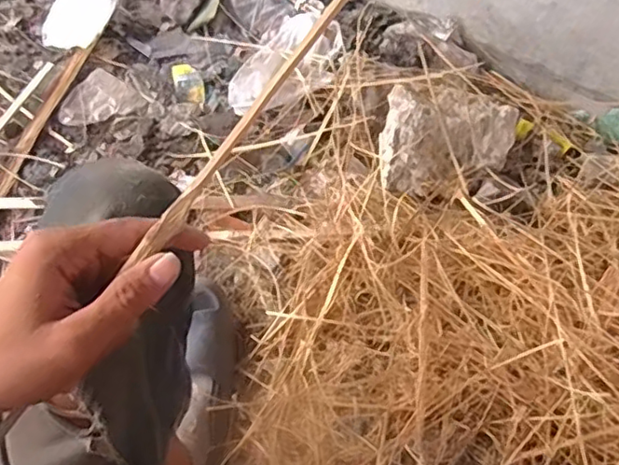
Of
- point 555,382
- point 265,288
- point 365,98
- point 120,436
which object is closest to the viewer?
point 120,436

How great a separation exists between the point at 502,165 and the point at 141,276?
826 millimetres

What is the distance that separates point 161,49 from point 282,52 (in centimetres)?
26.0

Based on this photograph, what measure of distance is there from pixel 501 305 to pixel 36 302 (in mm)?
717

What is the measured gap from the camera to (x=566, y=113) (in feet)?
3.681

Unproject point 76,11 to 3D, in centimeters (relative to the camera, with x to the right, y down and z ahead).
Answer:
(-46.3, -43.9, 120.7)

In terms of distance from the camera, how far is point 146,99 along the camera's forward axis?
3.755 ft

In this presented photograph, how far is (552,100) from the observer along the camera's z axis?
1123 millimetres

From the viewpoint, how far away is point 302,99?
1109 millimetres

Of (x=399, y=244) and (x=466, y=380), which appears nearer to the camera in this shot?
(x=466, y=380)

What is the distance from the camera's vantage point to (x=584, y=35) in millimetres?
1002

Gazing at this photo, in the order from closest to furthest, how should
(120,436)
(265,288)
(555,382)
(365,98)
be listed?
(120,436), (555,382), (265,288), (365,98)

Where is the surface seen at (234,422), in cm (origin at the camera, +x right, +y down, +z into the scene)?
(-10.0, 25.4, 81.1)

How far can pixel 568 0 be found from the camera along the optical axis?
0.975 meters

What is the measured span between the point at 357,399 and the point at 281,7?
784 mm

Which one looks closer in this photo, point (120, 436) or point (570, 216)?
point (120, 436)

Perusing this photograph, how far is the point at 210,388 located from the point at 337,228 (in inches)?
12.07

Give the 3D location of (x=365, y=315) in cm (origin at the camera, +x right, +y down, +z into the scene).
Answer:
(8.1, 11.9, 87.5)

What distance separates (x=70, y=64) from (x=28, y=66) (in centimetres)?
9.8

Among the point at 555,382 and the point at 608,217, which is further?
the point at 608,217

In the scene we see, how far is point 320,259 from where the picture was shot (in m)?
0.925

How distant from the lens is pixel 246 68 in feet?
3.813

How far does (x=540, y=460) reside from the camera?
794 millimetres
